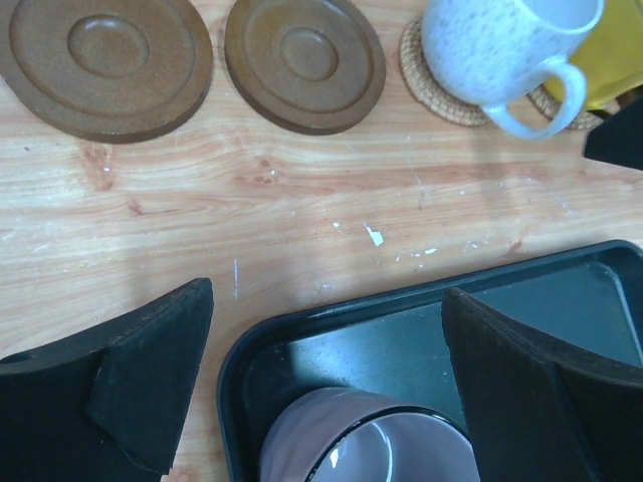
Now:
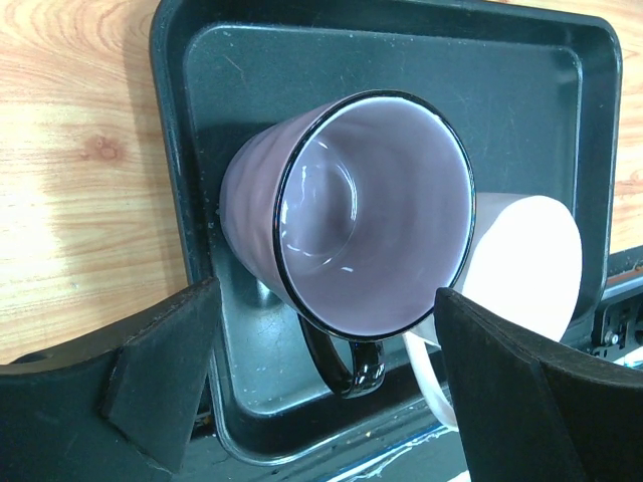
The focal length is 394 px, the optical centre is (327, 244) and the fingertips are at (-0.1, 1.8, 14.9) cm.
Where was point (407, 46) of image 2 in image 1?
[435, 312]
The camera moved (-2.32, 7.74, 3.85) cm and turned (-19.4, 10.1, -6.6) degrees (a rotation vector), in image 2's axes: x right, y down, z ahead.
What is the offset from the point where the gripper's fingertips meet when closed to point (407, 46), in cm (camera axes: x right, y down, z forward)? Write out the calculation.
In image 1: (435, 312)
Lens distortion: small
Without the rotation = (435, 312) rotated by (19.4, -10.1, 6.6) degrees = (362, 185)
Disparity in y = 185 - 46 = 139 px
Pixels from centre = 185 - 244 = -59 px
Depth = (focal length × move down - pixels from centre × move ahead) / disparity = (394 × 7.74 - (-59) × 3.85) / 139 = (3049.56 - (-227.15)) / 139 = 3276.71 / 139 = 23.6 cm
Right of the camera = (x - centre x) × depth / focal length = (407 - 327) × 23.6 / 394 = 4.8 cm
Down from the camera = (y - centre y) × depth / focal length = (46 - 244) × 23.6 / 394 = -11.9 cm
From the fingertips = (right, down, depth) - fingertips = (4.8, -11.9, 23.6) - (-0.1, 1.8, 14.9) = (4.9, -13.7, 8.7) cm
Between the fingers? no
